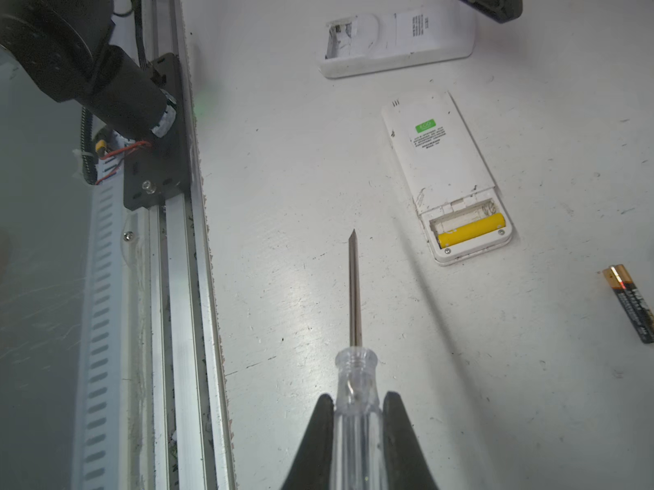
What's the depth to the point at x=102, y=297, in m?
0.274 metres
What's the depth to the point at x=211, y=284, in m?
0.243 metres
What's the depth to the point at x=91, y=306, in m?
0.274 metres
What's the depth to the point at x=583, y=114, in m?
0.197 metres
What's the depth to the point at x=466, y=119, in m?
0.226 metres
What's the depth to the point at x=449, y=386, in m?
0.161 metres
